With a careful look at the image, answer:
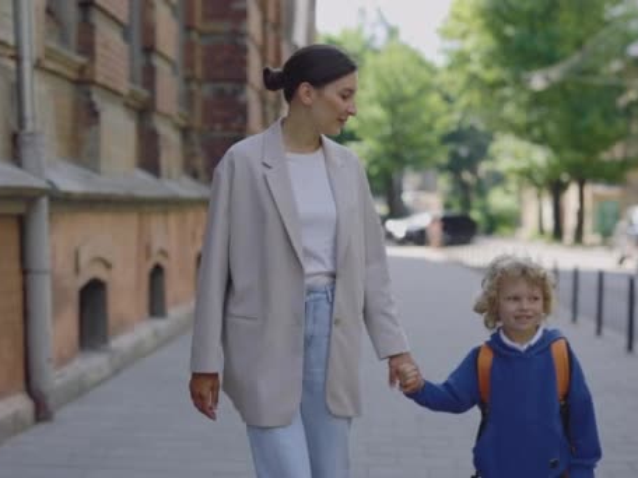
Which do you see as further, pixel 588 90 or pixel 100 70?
pixel 588 90

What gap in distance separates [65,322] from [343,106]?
4801mm

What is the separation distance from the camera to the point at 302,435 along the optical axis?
3379 millimetres

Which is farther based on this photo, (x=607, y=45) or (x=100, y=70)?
(x=607, y=45)

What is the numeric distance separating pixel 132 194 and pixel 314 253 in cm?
584

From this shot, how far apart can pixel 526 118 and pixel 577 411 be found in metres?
42.1

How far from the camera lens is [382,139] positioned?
5859 cm

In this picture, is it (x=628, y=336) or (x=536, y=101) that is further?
(x=536, y=101)

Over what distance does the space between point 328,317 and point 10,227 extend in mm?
3837

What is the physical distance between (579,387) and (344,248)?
3.11 feet

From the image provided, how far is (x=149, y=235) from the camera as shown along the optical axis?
10.4 metres

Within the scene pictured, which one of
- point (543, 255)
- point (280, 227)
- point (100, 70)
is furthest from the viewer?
point (543, 255)

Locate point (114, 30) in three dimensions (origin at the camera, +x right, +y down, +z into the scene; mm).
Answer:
(-1836, -1874, 9039)

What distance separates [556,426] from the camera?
3.47 meters

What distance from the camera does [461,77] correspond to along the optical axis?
4723 cm

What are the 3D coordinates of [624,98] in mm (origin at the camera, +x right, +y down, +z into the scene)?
(14214, -6541, 47598)

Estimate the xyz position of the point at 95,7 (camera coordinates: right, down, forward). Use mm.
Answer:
(-1870, -1940, 8452)

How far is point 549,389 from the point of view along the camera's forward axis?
137 inches

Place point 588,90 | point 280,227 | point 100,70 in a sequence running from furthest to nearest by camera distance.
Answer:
point 588,90, point 100,70, point 280,227

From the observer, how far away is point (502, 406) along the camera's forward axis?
3.51 metres

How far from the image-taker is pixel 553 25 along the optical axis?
43.9 m

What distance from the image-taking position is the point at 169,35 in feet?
37.7

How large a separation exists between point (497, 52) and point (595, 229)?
15.9 metres
